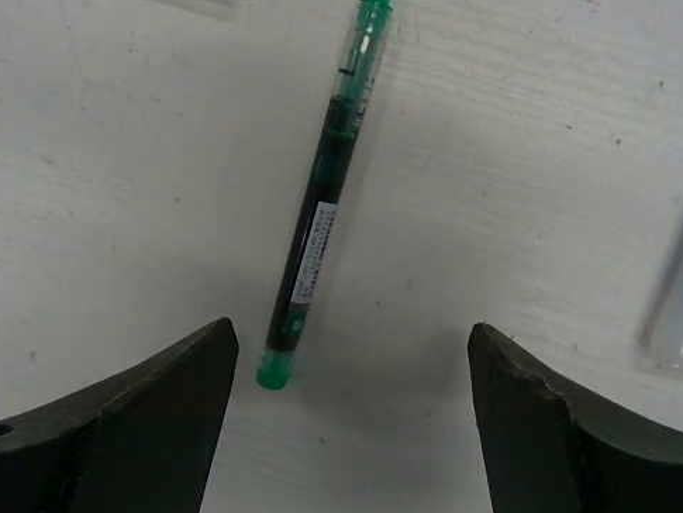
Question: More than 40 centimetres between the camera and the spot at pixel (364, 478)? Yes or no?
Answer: No

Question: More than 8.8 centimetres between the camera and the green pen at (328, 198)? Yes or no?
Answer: Yes

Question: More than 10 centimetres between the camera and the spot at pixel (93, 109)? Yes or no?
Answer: Yes

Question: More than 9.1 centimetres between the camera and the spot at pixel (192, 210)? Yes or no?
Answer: Yes

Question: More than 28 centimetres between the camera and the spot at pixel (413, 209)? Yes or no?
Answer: No

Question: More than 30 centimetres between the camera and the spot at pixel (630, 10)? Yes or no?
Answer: No

